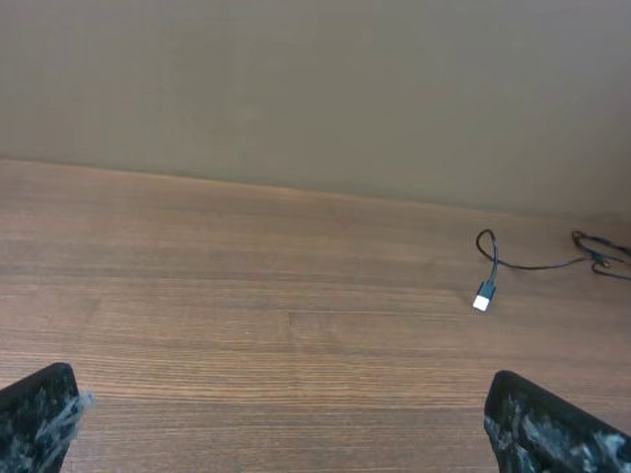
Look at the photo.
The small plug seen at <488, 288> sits 414 millimetres from the gripper's fingertips.
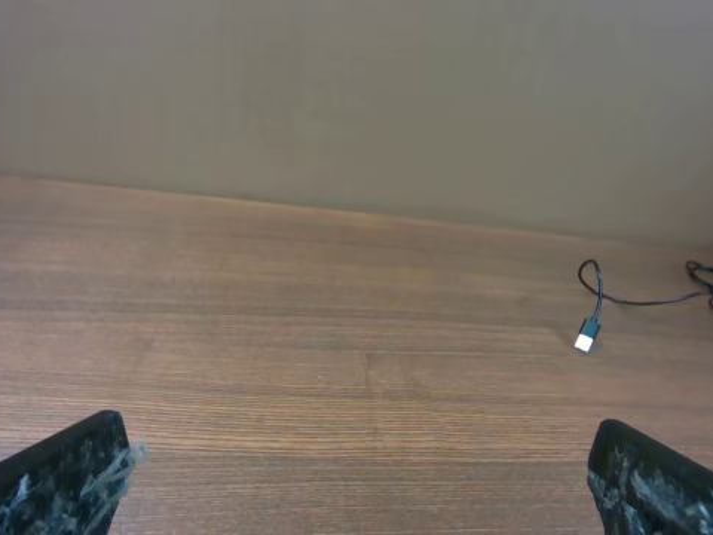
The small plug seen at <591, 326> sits 416 millimetres from the gripper's fingertips.
